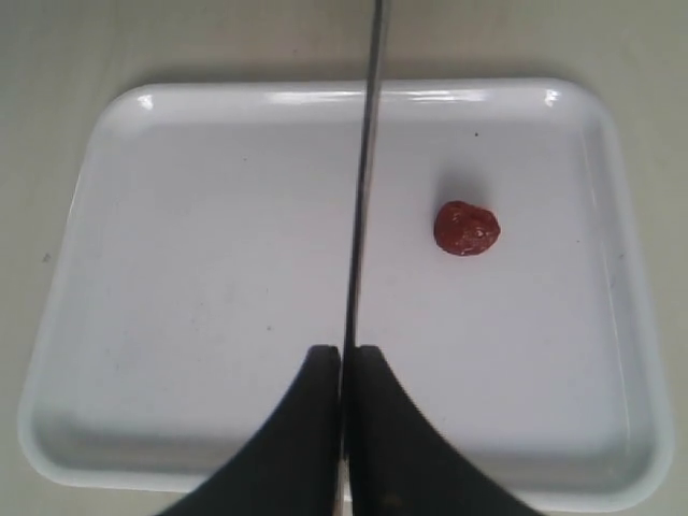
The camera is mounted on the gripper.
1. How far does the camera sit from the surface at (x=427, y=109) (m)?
I'd estimate 0.273 metres.
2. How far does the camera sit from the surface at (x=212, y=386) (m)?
I'd estimate 0.229 metres.
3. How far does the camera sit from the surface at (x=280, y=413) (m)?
I'd estimate 0.087 metres.
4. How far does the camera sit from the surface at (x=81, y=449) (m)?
I'd estimate 0.221 metres.
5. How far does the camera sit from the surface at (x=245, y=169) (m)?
I'd estimate 0.270 metres.
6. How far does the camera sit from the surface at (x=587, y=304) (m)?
I'd estimate 0.229 metres.
